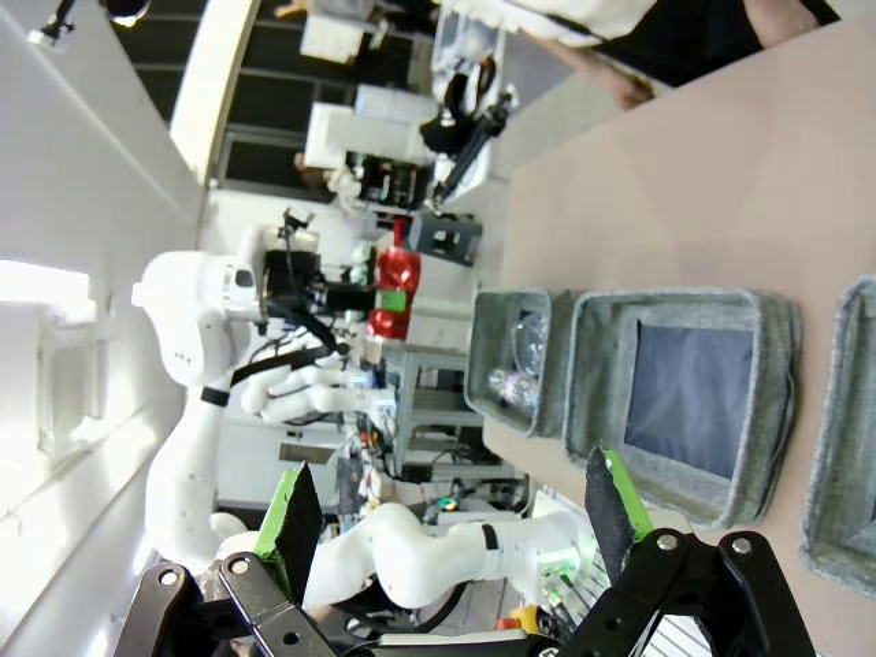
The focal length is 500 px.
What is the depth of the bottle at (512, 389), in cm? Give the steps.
True size ≈ 5.7 cm
Opposite edges: (506, 402), (521, 372)
Size in the image = √((521 - 506)² + (402 - 372)²) = 34 px
Depth = focal length · true size / size in the image = 500 · 5.7 / 34 = 83.8 cm
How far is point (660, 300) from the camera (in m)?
0.539
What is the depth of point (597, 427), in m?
0.636
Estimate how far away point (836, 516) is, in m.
0.307
